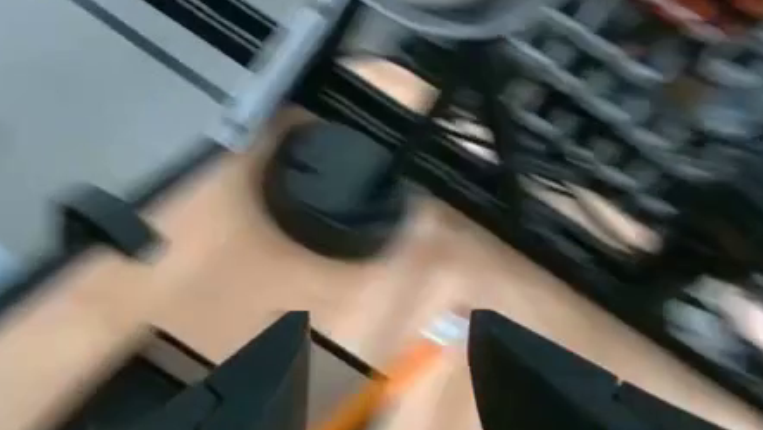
Seen from the hand camera, aiming at the leaning pencil at (375,399) calls for a shift down.
In the gripper's forward direction, the gap from the tips to the leaning pencil at (375,399) measures 8.6cm.
